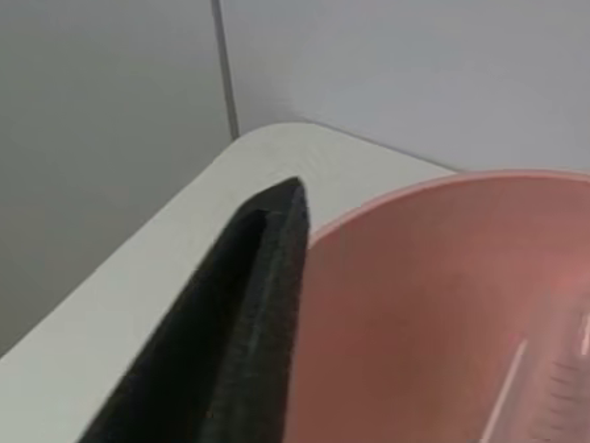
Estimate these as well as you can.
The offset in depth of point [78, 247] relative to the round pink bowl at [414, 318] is 0.31 meters.
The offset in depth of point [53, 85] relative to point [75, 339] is 0.14 meters.
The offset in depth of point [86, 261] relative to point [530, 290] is 0.31 meters.
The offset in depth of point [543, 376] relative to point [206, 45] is -0.14 meters.
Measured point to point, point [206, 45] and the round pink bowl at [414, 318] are 0.18 meters apart.
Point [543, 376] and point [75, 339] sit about 0.16 meters from each other.
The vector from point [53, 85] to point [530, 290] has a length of 0.29 meters.
